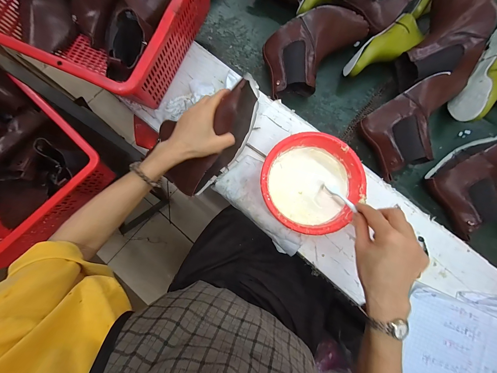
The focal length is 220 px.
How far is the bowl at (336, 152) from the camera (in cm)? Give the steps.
Opposite edges: (259, 183), (366, 183)
Real span: about 21.7 cm
Span in the image = 366 - 259 = 107 px
Distance = focal length * real span / span in the image = 220 * 21.7 / 107 = 44.6 cm
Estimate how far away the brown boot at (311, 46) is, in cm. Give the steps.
Opposite edges: (354, 11), (273, 97)
Real span: about 28.0 cm
Span in the image = sqrt((354 - 273)^2 + (97 - 11)^2) = 118 px
Distance = focal length * real span / span in the image = 220 * 28.0 / 118 = 52.2 cm
